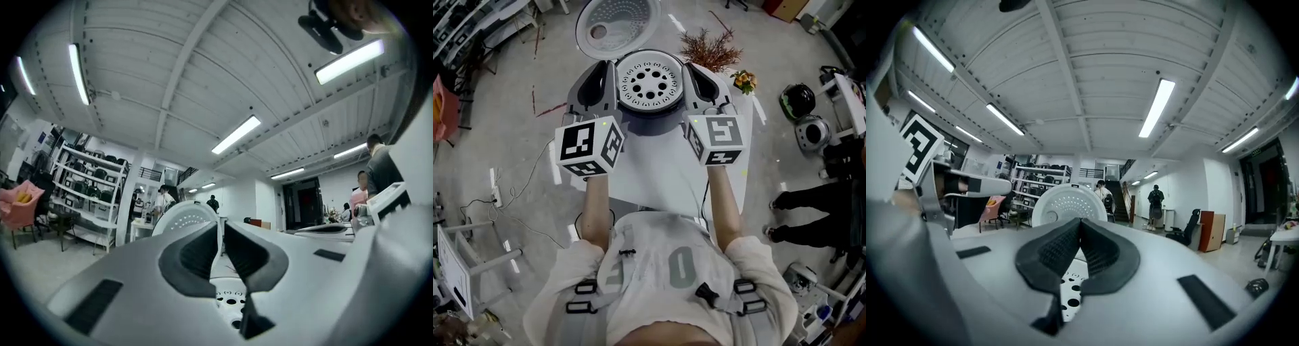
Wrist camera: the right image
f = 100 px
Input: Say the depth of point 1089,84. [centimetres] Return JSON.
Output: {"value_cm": 136.0}
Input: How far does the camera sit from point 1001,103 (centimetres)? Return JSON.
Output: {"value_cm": 177.6}
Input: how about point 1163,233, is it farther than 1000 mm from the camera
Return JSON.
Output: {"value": true}
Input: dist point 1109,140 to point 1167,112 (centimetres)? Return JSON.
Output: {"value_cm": 161.6}
